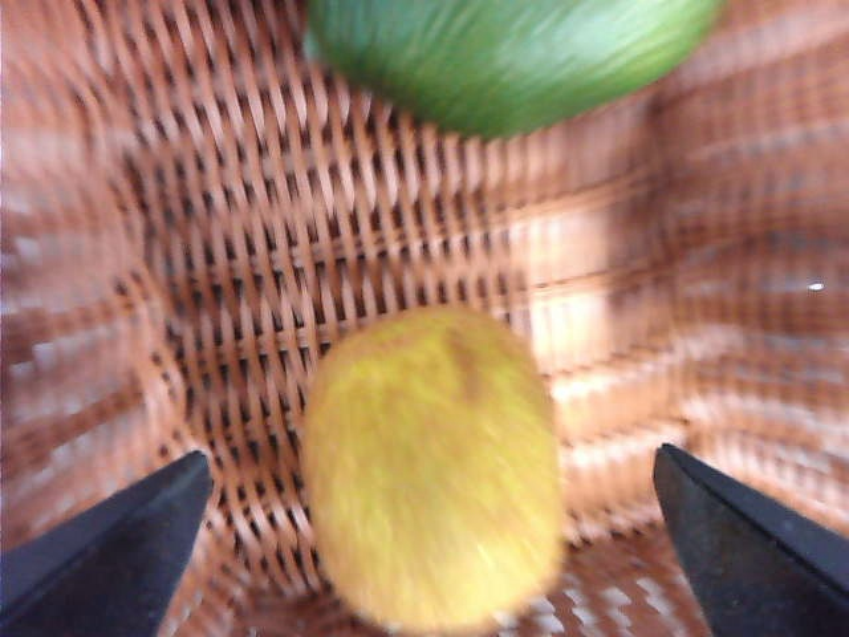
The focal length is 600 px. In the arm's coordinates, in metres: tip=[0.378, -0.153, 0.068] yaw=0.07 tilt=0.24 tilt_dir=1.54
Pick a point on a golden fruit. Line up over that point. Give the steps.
Golden fruit: pixel (431, 466)
Going straight down, the gripper lands at: (439, 463)
Gap right in the image ≈ -0.002 m
Gap up in the image ≈ 0.004 m
Image right, in the arm's axes = (cos(yaw), sin(yaw)) = (cos(0.07), sin(0.07)) = (0.998, 0.070)
Image up, in the arm's axes = (-sin(yaw), cos(yaw)) = (-0.070, 0.998)
Move = gap right · image right + gap up · image up = -0.002 · (0.998, 0.070) + 0.004 · (-0.070, 0.998) = (-0.002, 0.004) m
Goal = tip + move = (0.378, -0.153) + (-0.002, 0.004) = (0.376, -0.149) m
Distance to move = √((-0.002)² + 0.004²) = 0.004 m
Lined up before moving (within 0.02 m)? 0.004 < 0.02, so yes
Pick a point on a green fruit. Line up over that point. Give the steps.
Green fruit: pixel (511, 55)
Going straight down, the gripper lands at: (439, 463)
Gap right in the image ≈ 0.013 m
Gap up in the image ≈ 0.077 m
Image right, in the arm's axes = (cos(yaw), sin(yaw)) = (cos(0.07), sin(0.07)) = (0.998, 0.070)
Image up, in the arm's axes = (-sin(yaw), cos(yaw)) = (-0.070, 0.998)
Move = gap right · image right + gap up · image up = 0.013 · (0.998, 0.070) + 0.077 · (-0.070, 0.998) = (0.008, 0.078) m
Goal = tip + move = (0.378, -0.153) + (0.008, 0.078) = (0.386, -0.075) m
Distance to move = √(0.008² + 0.078²) = 0.078 m
Lined up before moving (within 0.02 m)? 0.078 ≥ 0.02, so no
